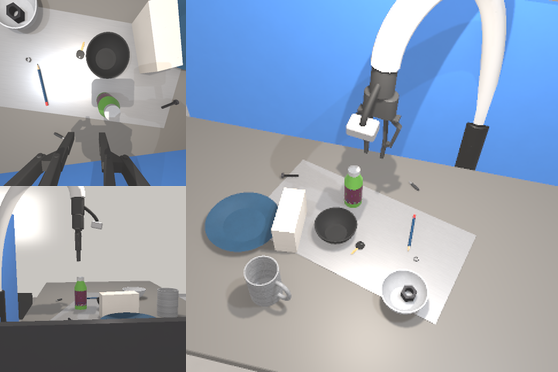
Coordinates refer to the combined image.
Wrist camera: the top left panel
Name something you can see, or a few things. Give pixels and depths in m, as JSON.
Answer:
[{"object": "bowl", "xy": [107, 54], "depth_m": 0.301}, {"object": "key", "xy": [80, 52], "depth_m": 0.300}, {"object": "bottle", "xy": [109, 109], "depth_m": 0.194}, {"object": "block", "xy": [158, 35], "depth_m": 0.219}, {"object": "pencil", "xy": [42, 86], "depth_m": 0.305}, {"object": "plug", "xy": [59, 135], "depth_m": 0.324}]

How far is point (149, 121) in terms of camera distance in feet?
1.08

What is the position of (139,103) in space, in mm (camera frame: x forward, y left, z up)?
(321, -143, -34)

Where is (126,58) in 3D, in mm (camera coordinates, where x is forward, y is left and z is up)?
(275, -85, 85)

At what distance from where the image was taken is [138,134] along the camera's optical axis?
1.100 ft

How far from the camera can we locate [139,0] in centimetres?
29.2

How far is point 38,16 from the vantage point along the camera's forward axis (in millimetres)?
292

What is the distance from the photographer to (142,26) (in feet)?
0.82

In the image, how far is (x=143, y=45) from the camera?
26.1 cm

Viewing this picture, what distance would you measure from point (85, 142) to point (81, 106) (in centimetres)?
12.1

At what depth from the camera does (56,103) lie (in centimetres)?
31.9

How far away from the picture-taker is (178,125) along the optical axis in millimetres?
333
